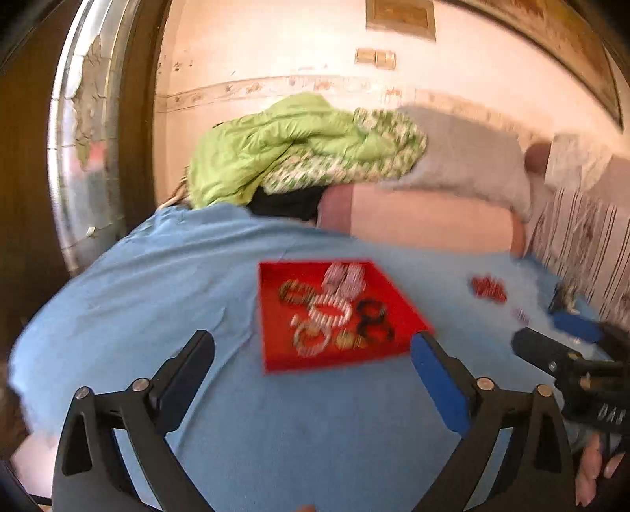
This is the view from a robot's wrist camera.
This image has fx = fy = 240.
### How far do you reckon the red scrunchie seen at (488, 290) is from the surface at (470, 186) in centimetres? A rough figure will do.
43

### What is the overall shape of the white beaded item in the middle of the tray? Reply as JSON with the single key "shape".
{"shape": "ring"}

### Range to the red scrunchie seen at (488, 290) in centimetres? A rough figure will do.
43

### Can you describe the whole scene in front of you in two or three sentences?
I'm looking over a bed covered in blue fabric, with a shallow red tray holding several ring-shaped accessories in the middle. Behind it are a heap of green bedding and several pillows against a pale wall, and a small red item lies on the bed to the right of the tray. Black gripper jaws reach in from the bottom, and another dark gripper-like device with some fingers is visible at the right edge.

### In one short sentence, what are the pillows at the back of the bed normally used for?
They are normally used to support the head while someone rests or sleeps.

### What's the camera depth reading for the spot seen at (345, 276) in centimetres? A rough figure will do.
45

